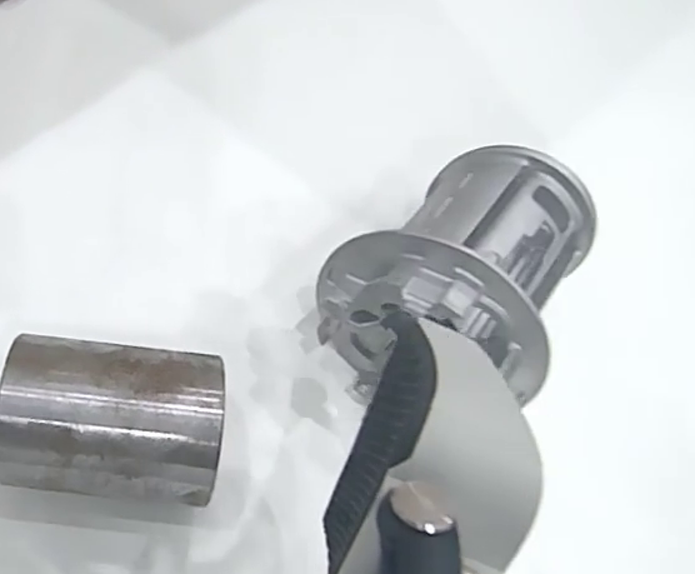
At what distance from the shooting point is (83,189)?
0.587 ft

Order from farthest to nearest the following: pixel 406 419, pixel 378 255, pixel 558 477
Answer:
pixel 558 477, pixel 378 255, pixel 406 419

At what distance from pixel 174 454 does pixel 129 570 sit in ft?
0.146

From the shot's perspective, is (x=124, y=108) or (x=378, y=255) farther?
(x=124, y=108)

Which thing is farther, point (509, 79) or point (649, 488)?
point (509, 79)

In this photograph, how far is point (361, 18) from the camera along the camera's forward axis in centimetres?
24.4

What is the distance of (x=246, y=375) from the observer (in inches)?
6.81

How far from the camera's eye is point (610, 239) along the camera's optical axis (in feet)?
0.769

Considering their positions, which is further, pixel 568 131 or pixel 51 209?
pixel 568 131

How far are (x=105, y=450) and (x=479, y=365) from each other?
0.075 meters

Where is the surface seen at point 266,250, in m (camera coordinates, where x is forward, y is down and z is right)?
(0.191, -0.009, -0.025)

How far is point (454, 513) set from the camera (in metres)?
0.087

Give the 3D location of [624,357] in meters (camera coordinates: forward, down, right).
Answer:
(0.216, 0.023, 0.082)

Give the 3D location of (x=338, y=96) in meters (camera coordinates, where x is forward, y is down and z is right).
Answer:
(0.225, -0.065, -0.004)

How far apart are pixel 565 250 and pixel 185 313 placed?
100mm

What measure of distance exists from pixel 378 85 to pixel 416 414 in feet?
0.534

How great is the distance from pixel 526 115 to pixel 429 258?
123 millimetres

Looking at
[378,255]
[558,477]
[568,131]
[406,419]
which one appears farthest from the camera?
[568,131]

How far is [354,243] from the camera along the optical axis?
0.507 ft

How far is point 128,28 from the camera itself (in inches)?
8.27

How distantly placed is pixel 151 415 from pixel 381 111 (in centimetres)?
14.6

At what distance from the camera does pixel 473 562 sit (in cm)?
8.8

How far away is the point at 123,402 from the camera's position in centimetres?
12.1
